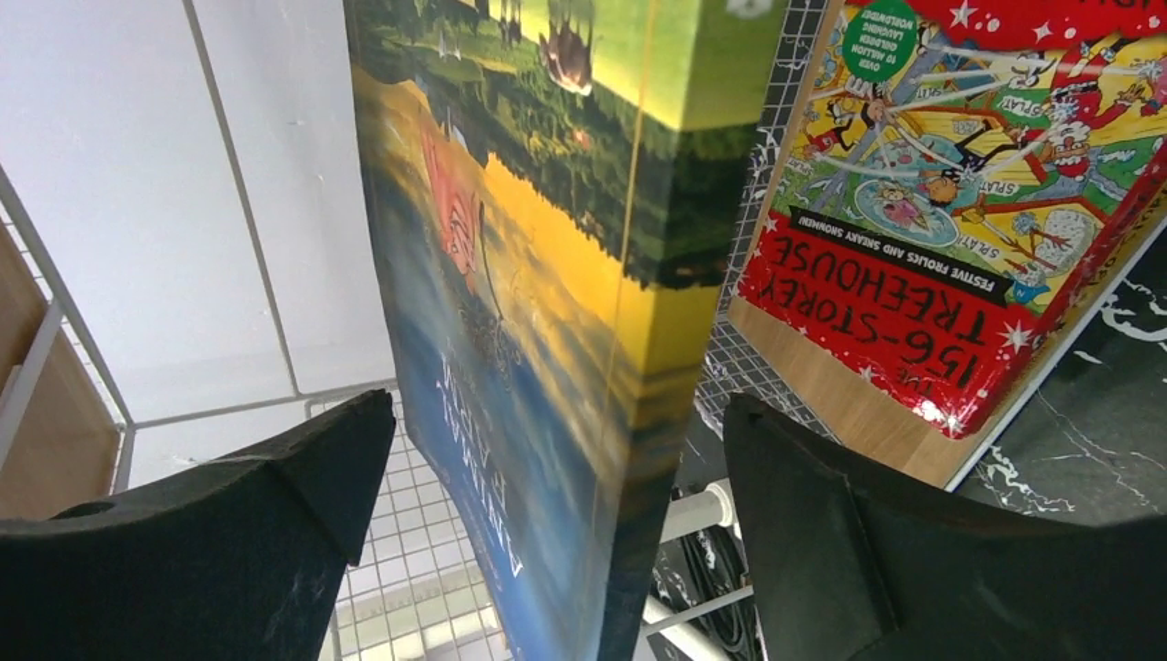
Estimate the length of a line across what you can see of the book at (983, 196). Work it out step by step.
Physical span ≈ 13.7 cm
Endpoints: (791, 130), (1124, 245)
Span in pixels = √((1124 − 791)² + (245 − 130)²) = 352 px
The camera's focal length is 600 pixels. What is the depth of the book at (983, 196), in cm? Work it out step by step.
Distance from the camera = focal length × physical span / span in pixels = 600 × 13.7 / 352 = 23.4 cm
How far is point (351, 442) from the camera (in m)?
0.122
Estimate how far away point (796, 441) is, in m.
0.106
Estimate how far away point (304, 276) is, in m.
0.463
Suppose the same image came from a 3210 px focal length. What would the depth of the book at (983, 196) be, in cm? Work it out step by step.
Distance from the camera = focal length × physical span / span in pixels = 3210 × 13.7 / 352 = 124.9 cm
